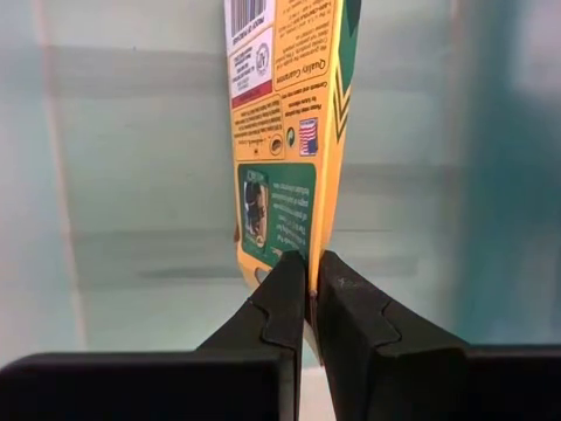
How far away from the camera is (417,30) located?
158 mm

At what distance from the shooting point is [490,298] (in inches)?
7.34

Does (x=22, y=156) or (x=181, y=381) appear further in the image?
(x=22, y=156)

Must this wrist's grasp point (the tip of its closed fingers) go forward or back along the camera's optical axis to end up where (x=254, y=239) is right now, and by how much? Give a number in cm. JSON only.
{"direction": "forward", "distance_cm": 2.1}

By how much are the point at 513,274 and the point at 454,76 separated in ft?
0.319

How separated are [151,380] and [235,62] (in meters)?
0.121

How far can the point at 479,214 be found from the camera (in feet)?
0.586

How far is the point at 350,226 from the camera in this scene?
17.0 centimetres

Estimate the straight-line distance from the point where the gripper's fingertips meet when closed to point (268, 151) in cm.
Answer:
4.0

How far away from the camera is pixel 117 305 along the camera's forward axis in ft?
0.522

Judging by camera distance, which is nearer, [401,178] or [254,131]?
[254,131]

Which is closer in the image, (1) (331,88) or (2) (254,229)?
(1) (331,88)

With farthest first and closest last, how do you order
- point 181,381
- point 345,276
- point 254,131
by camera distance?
point 254,131, point 345,276, point 181,381

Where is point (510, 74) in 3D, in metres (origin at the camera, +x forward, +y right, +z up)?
(0.165, 0.100, 0.059)

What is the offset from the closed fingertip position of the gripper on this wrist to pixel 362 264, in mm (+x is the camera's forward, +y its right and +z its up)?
(65, 28, -7)

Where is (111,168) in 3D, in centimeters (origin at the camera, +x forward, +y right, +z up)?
(14.9, -6.7, 1.6)

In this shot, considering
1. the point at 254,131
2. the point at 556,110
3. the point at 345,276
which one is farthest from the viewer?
the point at 556,110

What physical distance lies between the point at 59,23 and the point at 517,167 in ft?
0.615

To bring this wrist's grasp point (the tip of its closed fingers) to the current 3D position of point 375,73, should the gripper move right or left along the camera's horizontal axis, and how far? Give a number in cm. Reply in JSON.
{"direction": "right", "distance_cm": 3.0}

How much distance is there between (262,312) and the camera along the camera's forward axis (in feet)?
0.232

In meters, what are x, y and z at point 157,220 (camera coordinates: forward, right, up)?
(0.155, -0.050, -0.004)

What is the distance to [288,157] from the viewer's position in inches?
4.31

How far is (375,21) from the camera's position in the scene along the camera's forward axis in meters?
0.155

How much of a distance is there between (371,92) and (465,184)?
0.204 feet

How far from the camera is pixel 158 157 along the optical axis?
0.151m

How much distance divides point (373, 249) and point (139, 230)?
0.102 meters
